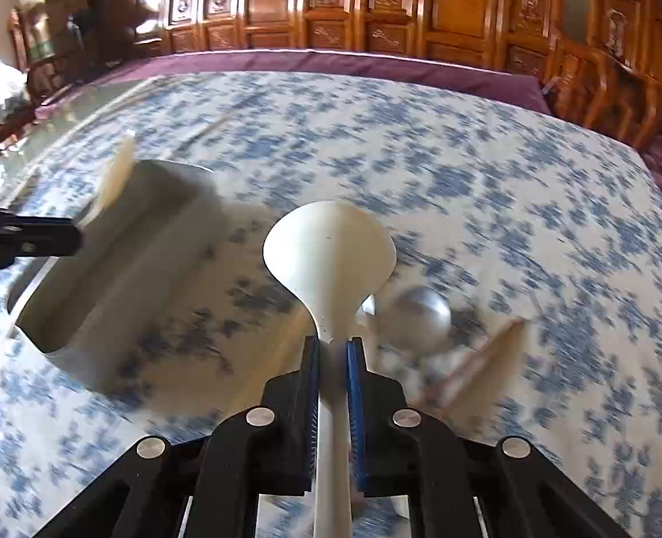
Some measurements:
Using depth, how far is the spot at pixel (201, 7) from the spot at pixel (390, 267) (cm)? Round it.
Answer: 161 cm
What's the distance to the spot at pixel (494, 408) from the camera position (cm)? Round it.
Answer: 20 cm
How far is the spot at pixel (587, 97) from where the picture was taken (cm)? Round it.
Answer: 55 cm
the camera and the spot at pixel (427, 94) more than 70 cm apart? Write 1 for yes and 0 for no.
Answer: 0
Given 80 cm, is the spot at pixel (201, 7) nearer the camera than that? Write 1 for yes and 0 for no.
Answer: 0
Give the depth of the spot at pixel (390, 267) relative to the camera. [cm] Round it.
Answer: 16 cm
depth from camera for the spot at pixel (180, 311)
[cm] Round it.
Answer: 26 cm
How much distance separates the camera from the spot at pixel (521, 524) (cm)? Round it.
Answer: 4 cm
